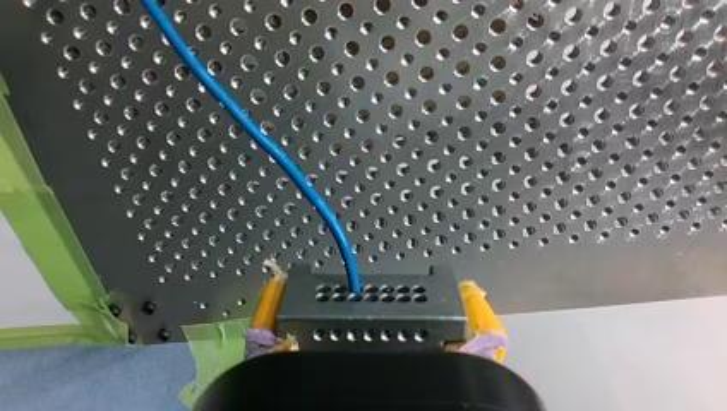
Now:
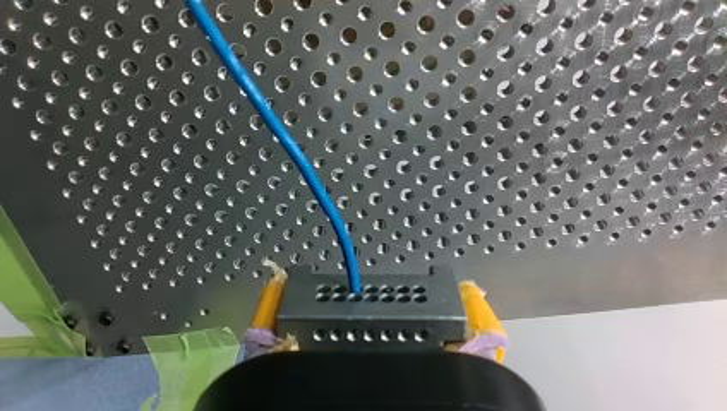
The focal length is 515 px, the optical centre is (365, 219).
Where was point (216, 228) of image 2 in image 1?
[256, 223]
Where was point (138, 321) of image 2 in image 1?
[178, 310]
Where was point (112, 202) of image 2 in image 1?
[160, 198]
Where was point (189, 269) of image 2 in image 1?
[229, 261]
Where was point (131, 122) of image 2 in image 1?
[181, 122]
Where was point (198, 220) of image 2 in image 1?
[239, 215]
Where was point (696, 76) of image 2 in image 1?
[715, 80]
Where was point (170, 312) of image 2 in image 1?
[209, 302]
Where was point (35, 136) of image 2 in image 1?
[91, 135]
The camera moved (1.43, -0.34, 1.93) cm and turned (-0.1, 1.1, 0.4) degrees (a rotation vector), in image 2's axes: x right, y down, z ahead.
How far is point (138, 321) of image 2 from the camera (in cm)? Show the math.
In image 1: (178, 310)
Lens distortion: small
With the camera's turn undone = (178, 310) rotated by (0.1, -1.1, -0.4) degrees = (167, 311)
Shift in x = 167 - 138 = 29 px
Pixels from centre = 167 - 365 = -198 px
Depth = (focal length * move right - pixels from centre * move ahead) / shift = (515 * 1.43 - (-198) * 1.93) / 29 = (736.45 - (-382.14)) / 29 = 1118.59 / 29 = 38.6 cm
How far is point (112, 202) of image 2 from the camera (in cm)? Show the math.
In image 1: (160, 198)
Lens distortion: small
With the camera's turn undone = (160, 198) rotated by (0.1, -1.1, -0.4) degrees = (148, 198)
Shift in x = 148 - 112 = 36 px
Pixels from centre = 148 - 365 = -217 px
Depth = (focal length * move right - pixels from centre * move ahead) / shift = (515 * 1.43 - (-217) * 1.93) / 36 = (736.45 - (-418.81)) / 36 = 1155.26 / 36 = 32.1 cm
